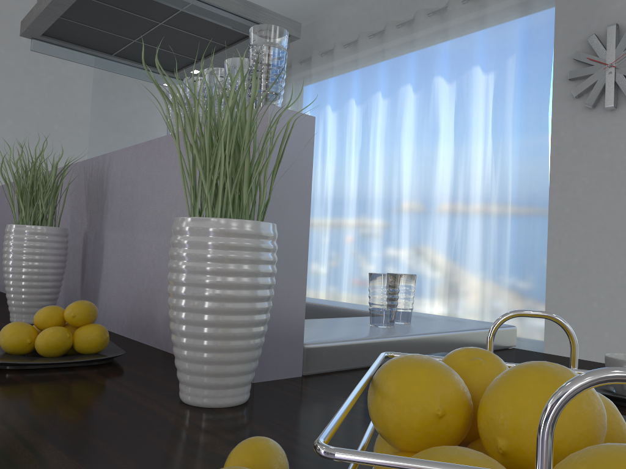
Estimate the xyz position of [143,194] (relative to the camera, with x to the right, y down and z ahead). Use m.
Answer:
(-0.38, -0.09, 1.22)

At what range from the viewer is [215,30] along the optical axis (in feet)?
7.86

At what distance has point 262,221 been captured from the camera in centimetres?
71

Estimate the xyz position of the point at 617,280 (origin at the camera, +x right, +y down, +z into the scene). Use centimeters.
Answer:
(175, 27, 312)

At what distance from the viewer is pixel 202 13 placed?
2.10 metres

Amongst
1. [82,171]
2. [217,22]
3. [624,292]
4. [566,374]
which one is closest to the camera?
[566,374]

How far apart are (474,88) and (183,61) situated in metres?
2.25

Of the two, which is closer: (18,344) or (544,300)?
(18,344)

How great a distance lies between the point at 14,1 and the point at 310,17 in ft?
9.12

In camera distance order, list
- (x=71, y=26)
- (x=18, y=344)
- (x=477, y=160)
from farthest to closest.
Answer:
(x=477, y=160) > (x=71, y=26) > (x=18, y=344)

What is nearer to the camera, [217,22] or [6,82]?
[217,22]

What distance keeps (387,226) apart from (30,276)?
3.48 m

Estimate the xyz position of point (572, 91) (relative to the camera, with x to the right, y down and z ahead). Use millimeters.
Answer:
(1595, -877, 3332)

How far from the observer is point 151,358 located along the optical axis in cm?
100

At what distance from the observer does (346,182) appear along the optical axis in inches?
197

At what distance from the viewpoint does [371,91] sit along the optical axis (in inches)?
190

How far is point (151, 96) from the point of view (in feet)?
17.2

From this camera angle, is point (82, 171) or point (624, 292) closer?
point (82, 171)

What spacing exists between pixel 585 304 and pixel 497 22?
2063mm

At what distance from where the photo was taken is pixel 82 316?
3.05 feet

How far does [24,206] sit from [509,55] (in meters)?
3.47

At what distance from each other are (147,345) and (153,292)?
11 cm

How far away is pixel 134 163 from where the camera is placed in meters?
1.27
